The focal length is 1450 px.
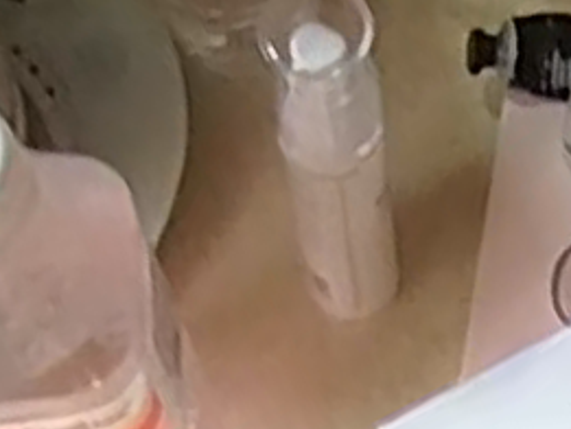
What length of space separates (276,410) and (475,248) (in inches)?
3.48

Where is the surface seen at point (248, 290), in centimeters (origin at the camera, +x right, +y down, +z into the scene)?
(-1.3, 2.6, 50.8)

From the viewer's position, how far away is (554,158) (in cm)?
50.4

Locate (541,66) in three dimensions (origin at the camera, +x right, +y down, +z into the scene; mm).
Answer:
(90, -52, 508)

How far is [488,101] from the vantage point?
0.525 metres

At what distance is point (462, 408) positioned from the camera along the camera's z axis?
0.432 m

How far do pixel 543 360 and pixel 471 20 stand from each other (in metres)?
0.159

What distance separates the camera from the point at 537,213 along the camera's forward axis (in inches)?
19.68

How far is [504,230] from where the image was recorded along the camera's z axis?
1.641 ft

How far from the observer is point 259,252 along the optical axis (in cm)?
51.3

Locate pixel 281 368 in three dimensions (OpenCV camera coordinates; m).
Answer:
(-0.001, 0.053, 0.496)

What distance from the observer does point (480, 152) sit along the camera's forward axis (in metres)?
0.515

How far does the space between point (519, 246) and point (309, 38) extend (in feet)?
0.501

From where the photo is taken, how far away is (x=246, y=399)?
1.614 ft

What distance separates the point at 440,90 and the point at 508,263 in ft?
0.237

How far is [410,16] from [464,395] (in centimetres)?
17.0

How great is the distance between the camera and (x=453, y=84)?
0.528 meters
